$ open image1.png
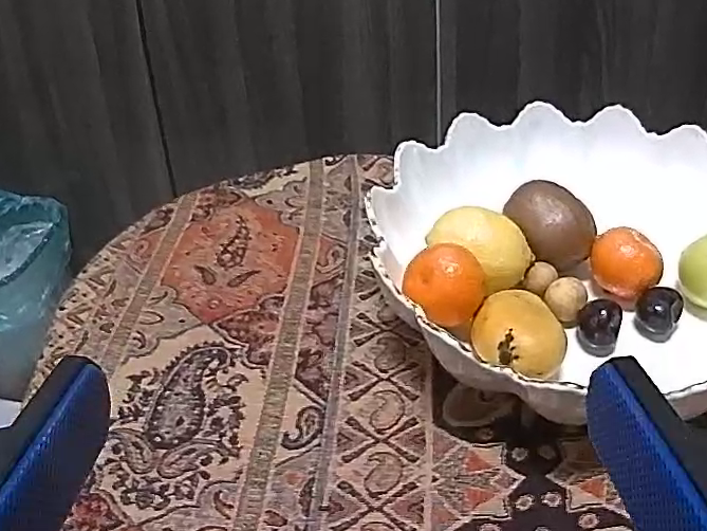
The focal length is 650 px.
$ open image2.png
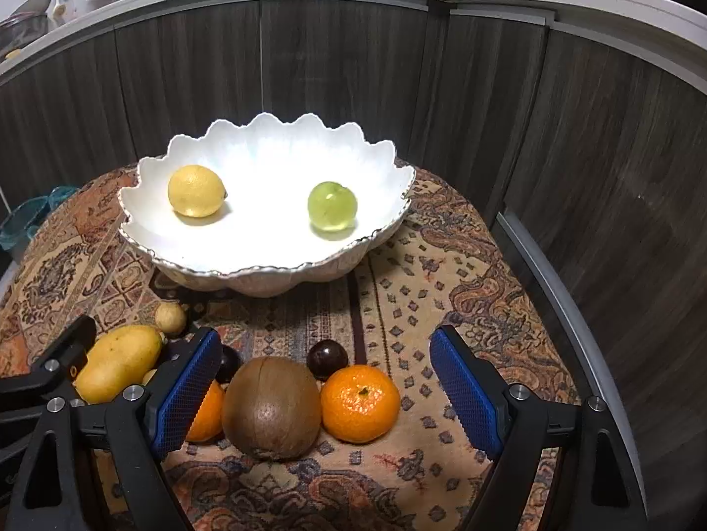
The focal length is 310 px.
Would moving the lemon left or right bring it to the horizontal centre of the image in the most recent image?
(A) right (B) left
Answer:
A
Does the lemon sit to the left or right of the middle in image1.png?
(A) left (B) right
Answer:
B
